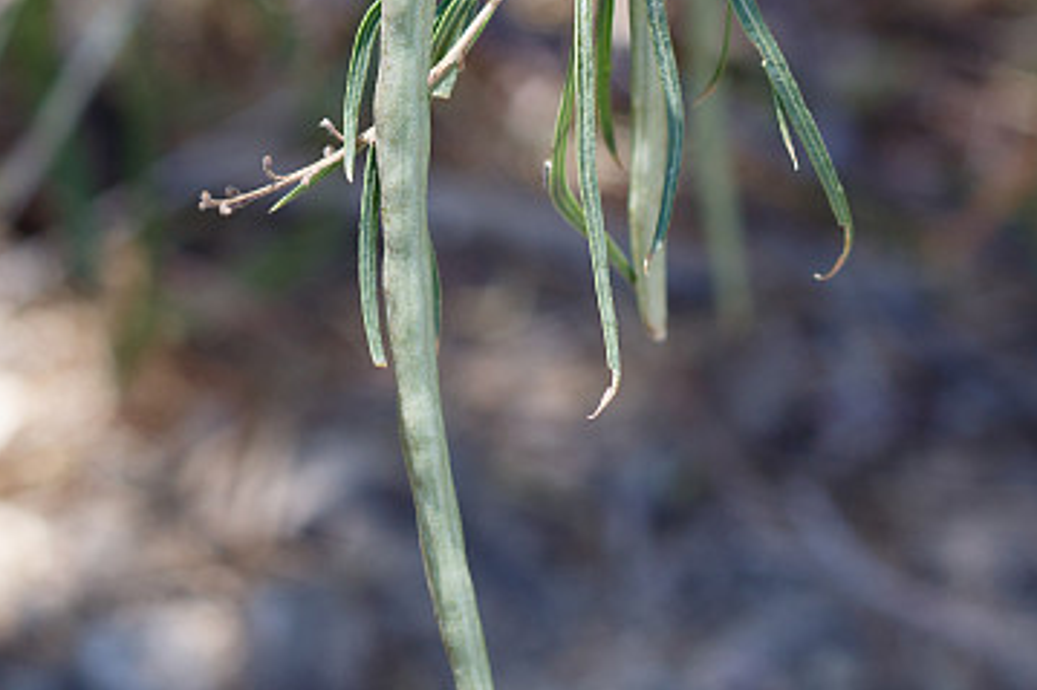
Question: Estimate the distance between the camera and the pebble at (x=166, y=665).
Answer: Roughly 938 millimetres from the viewpoint.

